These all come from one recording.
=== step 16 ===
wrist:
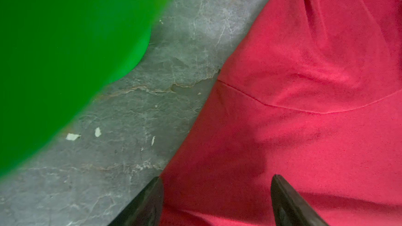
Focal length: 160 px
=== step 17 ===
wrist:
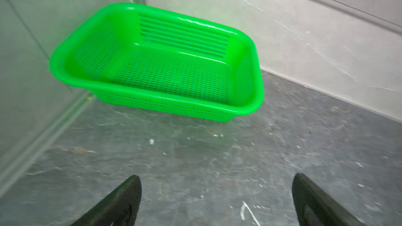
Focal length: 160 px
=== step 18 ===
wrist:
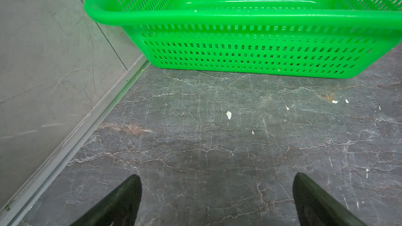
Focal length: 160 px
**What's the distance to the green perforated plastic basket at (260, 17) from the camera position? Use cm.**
12.4 cm

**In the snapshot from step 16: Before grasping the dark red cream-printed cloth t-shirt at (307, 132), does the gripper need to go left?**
no

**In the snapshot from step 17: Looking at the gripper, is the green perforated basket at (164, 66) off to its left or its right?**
left

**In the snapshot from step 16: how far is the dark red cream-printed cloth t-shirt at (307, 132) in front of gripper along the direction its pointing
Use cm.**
2.7 cm

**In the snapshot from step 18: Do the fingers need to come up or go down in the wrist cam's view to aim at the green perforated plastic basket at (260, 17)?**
up

